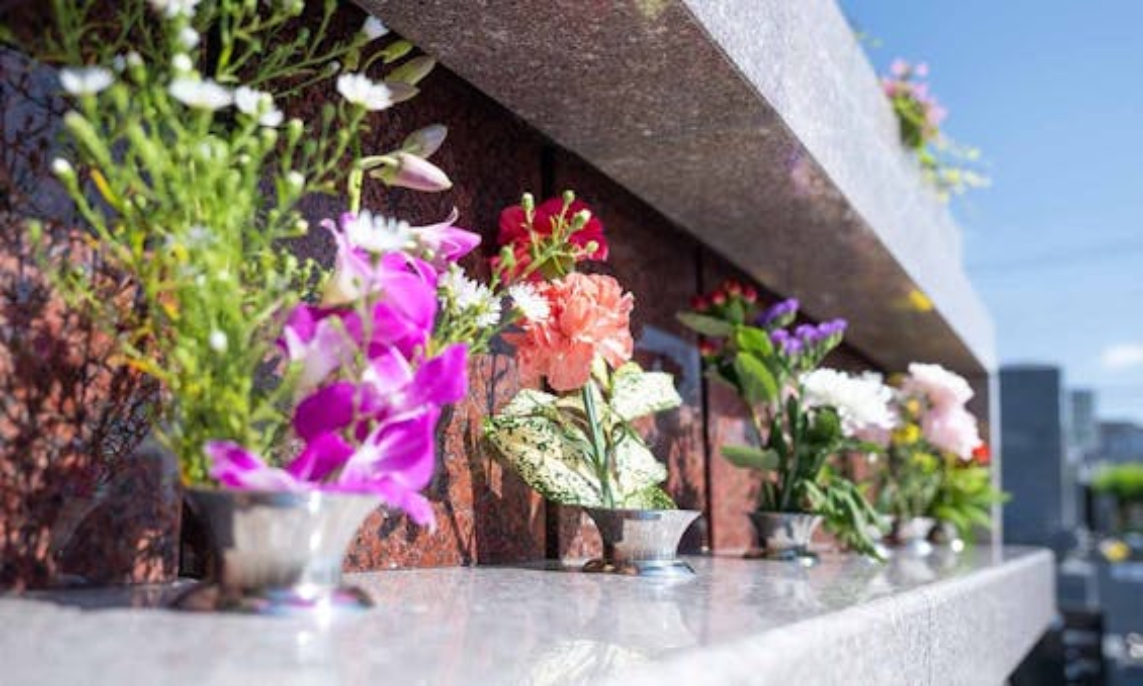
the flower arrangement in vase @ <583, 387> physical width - 11.0 centimeters.
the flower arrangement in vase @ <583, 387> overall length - 23.0 centimeters.
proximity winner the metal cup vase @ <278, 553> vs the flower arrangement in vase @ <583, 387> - The metal cup vase.
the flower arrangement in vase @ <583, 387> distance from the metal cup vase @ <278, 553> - 34.2 centimeters.
